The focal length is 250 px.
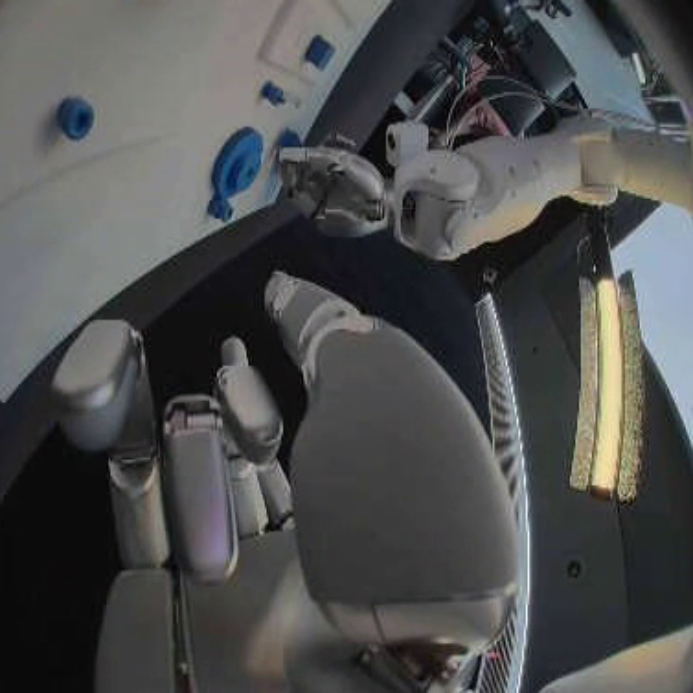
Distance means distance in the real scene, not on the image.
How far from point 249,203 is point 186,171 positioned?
0.500 ft

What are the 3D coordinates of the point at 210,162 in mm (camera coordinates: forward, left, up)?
(174, 111, 132)

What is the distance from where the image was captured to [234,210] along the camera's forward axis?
273 mm

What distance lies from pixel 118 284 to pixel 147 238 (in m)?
0.04

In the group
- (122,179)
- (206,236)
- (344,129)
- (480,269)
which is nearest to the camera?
(122,179)

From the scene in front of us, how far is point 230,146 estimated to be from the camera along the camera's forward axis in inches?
6.90

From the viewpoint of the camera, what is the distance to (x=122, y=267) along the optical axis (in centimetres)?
14.1

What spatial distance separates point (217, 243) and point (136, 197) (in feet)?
0.61

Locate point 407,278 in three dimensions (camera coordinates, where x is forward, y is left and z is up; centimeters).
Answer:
(172.6, -43.1, 38.6)

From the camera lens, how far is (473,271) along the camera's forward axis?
252.9 cm

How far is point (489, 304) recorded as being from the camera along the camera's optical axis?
2.50 metres

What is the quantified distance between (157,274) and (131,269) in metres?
0.05

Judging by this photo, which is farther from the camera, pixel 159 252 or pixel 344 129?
pixel 344 129

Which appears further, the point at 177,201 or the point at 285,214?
the point at 285,214

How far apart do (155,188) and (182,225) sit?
0.06m

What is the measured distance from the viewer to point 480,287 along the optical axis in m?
2.58

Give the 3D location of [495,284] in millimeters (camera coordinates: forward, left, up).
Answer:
(2564, -1693, 594)

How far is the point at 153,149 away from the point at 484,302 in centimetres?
298.2

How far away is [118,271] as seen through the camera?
139 mm

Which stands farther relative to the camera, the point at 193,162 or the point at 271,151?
the point at 271,151

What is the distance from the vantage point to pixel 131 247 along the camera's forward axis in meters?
0.14

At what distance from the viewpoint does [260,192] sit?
0.31 m

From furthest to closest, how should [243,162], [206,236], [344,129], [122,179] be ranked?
[344,129] > [206,236] > [243,162] > [122,179]
